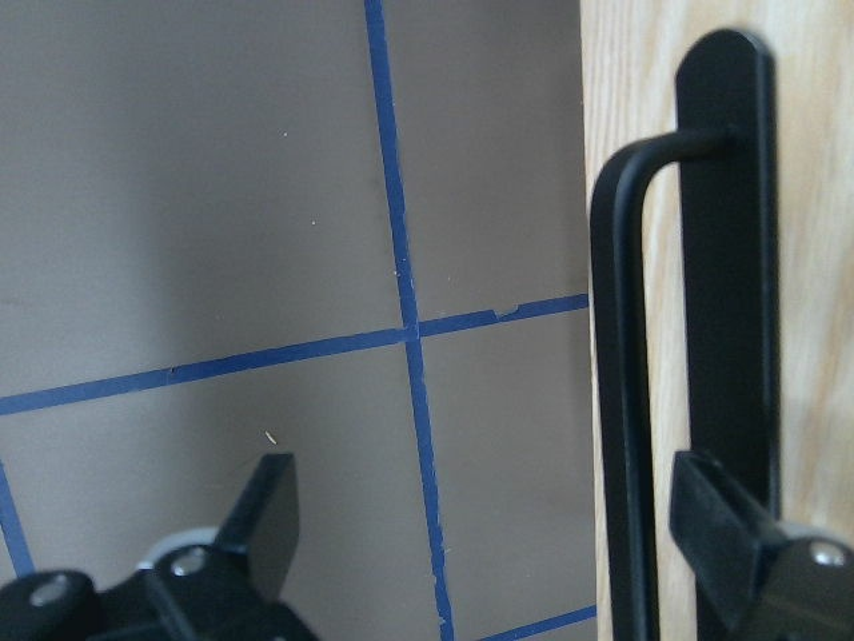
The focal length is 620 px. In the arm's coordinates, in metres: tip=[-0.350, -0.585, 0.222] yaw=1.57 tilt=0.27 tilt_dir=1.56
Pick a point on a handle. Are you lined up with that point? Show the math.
Handle: at (621, 399)
Spot straight below the gripper: (366, 310)
Error right in the picture ≈ 0.026 m
Error up in the picture ≈ 0.023 m, after correcting for the viewing angle (in raw pixels, the point is below the landing spot)
Picture right, in the arm's axes = (cos(yaw), sin(yaw)) = (cos(1.57), sin(1.57)) = (0.001, 1.000)
Picture up, in the arm's axes = (-sin(yaw), cos(yaw)) = (-1.000, 0.001)
Move = error right × picture right + error up × picture up = 0.026 × (0.001, 1.000) + 0.023 × (-1.000, 0.001) = (-0.023, 0.026) m
Target = tip + move = (-0.350, -0.585) + (-0.023, 0.026) = (-0.373, -0.559) m
Distance to move = √((-0.023)² + 0.026²) = 0.035 m
Lined up (within 0.02 m)? 0.035 ≥ 0.02, so no
